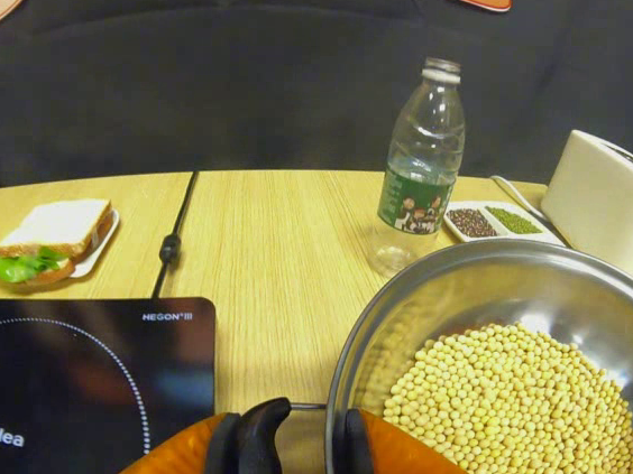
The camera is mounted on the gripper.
Q1. The pale wooden table @ (x=284, y=241) vs the black induction cooktop @ (x=37, y=398), which is nearer the lens?
A1. The black induction cooktop

Q2. Identify whichever of the spot at (x=412, y=25) and the spot at (x=400, y=156) lies farther from the camera.
A2. The spot at (x=412, y=25)

Q3. Which lies at the greater depth: the spot at (x=336, y=94) or the spot at (x=375, y=461)?
A3. The spot at (x=336, y=94)

Q4. Camera distance of the spot at (x=471, y=34)? I need it in cm.
A4. 47.5 cm

